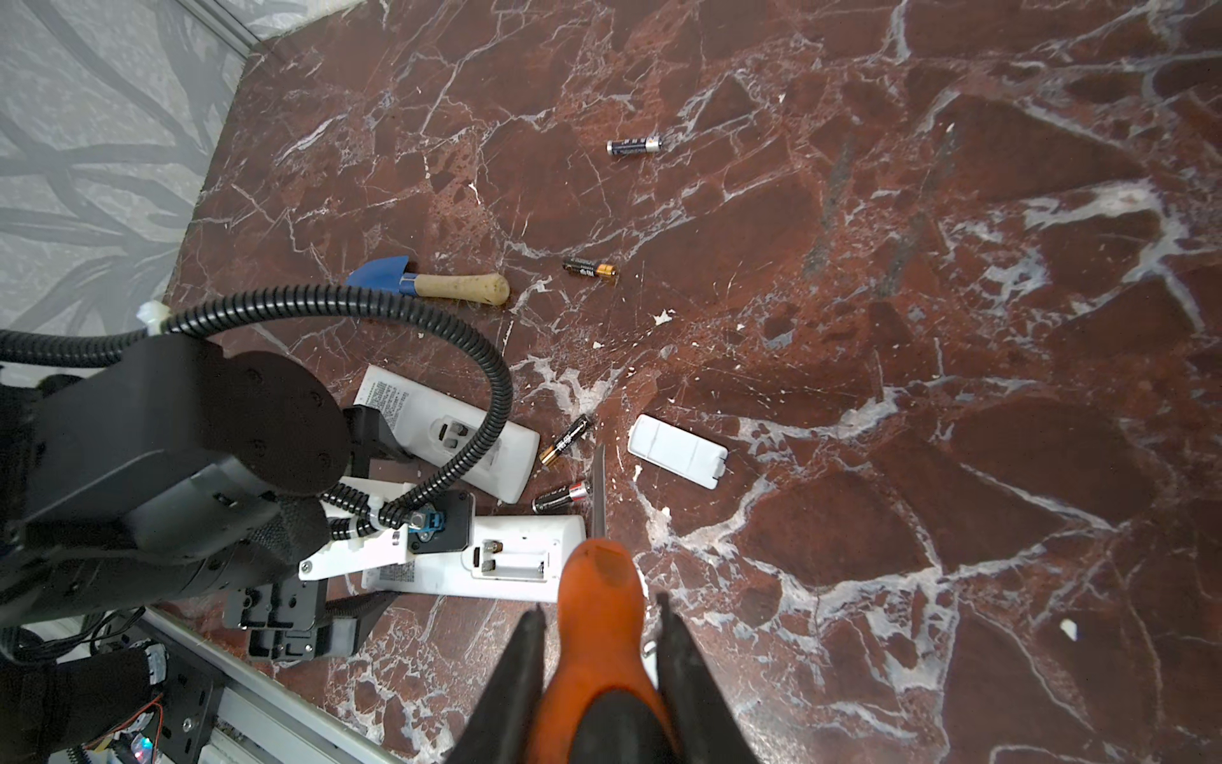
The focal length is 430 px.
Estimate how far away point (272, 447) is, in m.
0.155
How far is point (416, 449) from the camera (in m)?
0.332
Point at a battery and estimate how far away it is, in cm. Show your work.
Location: (630, 147)
Opposite edges: (607, 149), (660, 143)
Size in pixels = √((660 - 607)² + (149 - 143)²) = 53 px
Actual size ≈ 4.2 cm
Depth = focal length × actual size / size in pixels = 430 × 4.2 / 53 = 34.1 cm
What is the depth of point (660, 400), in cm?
28.6
